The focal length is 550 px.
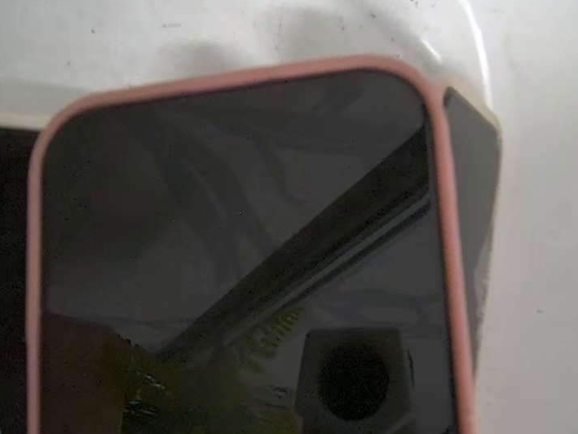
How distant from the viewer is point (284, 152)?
0.314 ft

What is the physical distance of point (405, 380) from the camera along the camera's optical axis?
0.285 ft

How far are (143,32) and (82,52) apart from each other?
19 mm

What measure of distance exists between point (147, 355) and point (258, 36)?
4.88 inches

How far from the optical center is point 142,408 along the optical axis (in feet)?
0.294

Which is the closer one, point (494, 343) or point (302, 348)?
point (302, 348)

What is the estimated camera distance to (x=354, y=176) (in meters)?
0.094

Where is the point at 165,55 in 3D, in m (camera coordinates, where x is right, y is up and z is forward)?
(-0.037, 0.043, 0.168)

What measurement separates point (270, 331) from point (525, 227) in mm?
177

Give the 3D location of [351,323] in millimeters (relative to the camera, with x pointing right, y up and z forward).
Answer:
(10, -17, 90)

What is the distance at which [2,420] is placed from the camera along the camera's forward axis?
0.122 m

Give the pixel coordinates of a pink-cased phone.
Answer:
(239, 334)

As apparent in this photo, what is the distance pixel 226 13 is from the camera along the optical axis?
7.13 inches

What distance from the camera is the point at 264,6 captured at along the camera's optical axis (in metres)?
0.190

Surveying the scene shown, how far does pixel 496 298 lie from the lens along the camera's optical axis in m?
0.239

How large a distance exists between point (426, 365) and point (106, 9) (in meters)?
0.125

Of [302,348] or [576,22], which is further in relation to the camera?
[576,22]
